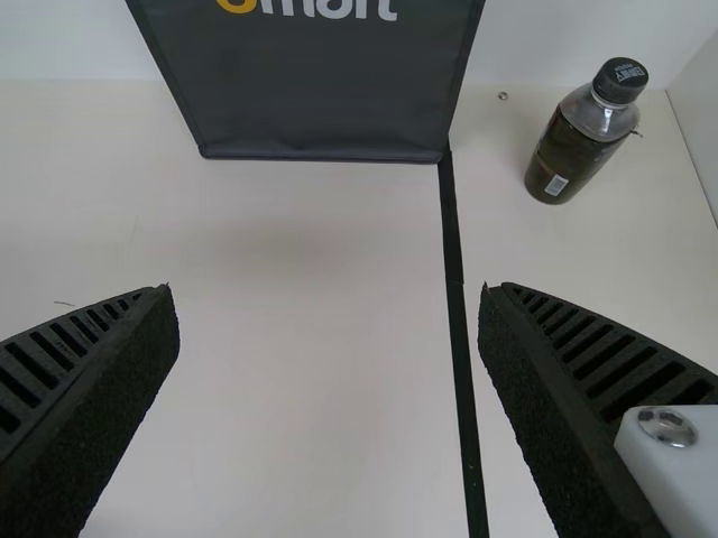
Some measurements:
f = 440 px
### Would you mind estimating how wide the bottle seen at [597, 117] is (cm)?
7.1 centimetres

